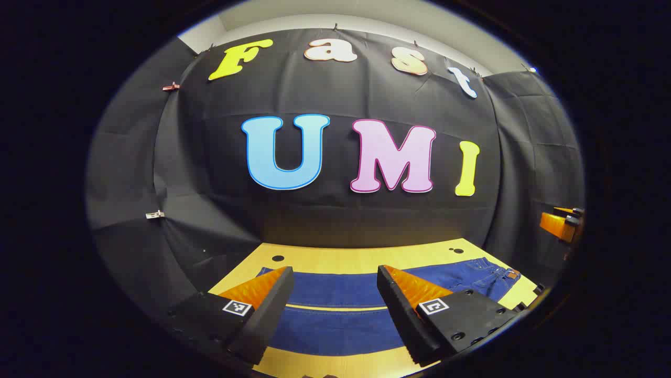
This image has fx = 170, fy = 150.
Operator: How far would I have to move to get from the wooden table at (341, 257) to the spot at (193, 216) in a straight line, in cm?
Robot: 70.1cm
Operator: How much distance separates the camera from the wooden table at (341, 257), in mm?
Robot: 650mm
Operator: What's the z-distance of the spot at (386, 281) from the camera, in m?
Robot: 0.112m
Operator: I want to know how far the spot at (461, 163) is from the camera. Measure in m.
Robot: 0.665m
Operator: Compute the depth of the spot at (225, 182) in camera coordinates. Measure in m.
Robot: 0.604m
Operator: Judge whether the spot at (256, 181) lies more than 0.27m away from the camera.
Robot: yes
